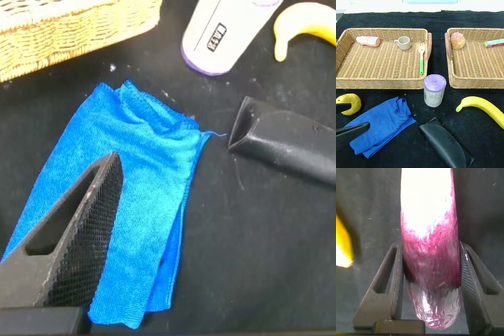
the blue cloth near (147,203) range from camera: 24.9 centimetres
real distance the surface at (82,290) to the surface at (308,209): 29.2 centimetres
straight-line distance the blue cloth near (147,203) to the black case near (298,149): 16.3 centimetres
